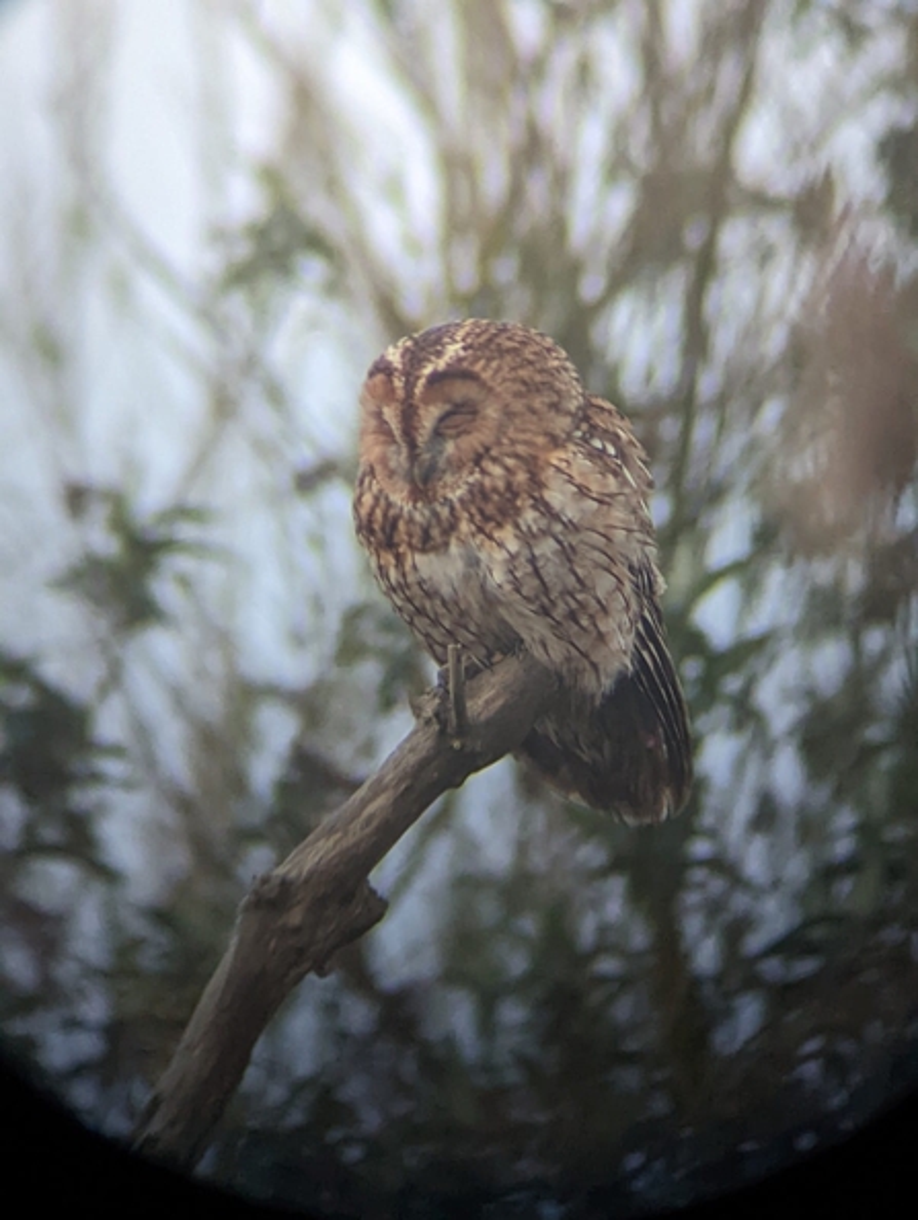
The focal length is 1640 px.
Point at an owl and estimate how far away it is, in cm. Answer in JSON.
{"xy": [526, 549], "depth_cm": 109.3}
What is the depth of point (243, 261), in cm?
94.1
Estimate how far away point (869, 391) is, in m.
0.992
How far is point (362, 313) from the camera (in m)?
0.968
